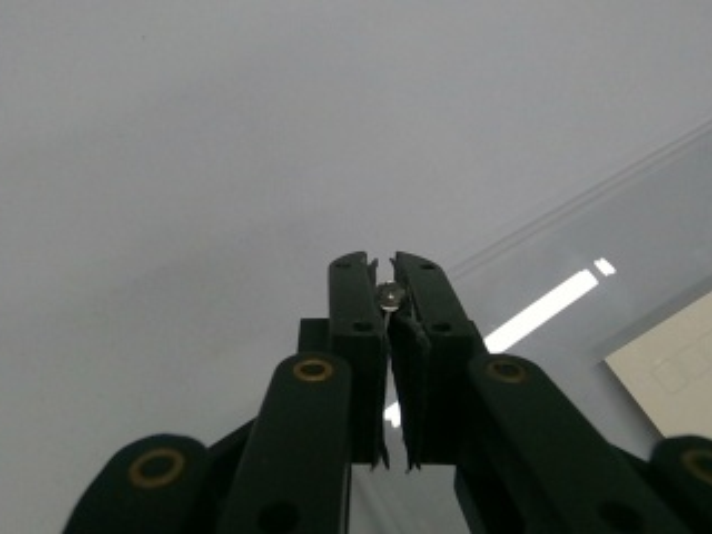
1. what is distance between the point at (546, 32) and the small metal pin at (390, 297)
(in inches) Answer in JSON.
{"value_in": 7.0}
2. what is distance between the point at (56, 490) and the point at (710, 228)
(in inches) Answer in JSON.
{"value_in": 9.3}
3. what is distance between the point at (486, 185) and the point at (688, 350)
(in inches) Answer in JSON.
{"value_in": 3.4}
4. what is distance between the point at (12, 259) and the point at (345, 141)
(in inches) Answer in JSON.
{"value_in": 4.8}
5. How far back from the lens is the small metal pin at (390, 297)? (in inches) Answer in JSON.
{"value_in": 3.9}
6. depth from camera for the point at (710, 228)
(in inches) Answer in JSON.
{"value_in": 7.3}
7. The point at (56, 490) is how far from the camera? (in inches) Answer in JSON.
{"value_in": 5.1}
